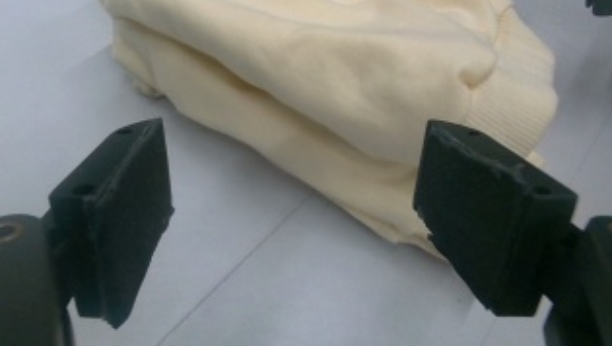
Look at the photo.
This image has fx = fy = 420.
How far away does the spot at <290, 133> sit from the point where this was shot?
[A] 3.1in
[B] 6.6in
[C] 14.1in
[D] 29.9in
B
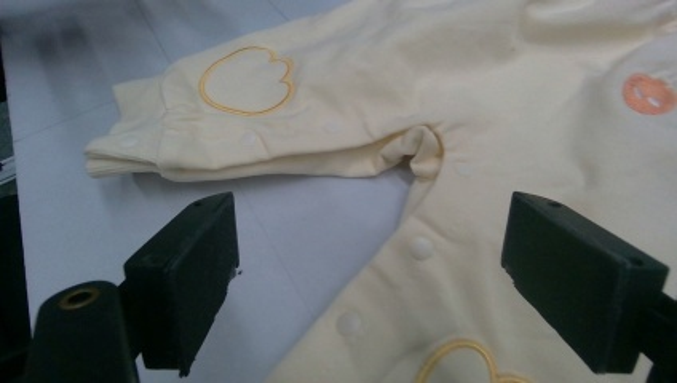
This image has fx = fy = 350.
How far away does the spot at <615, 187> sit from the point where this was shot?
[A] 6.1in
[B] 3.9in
A
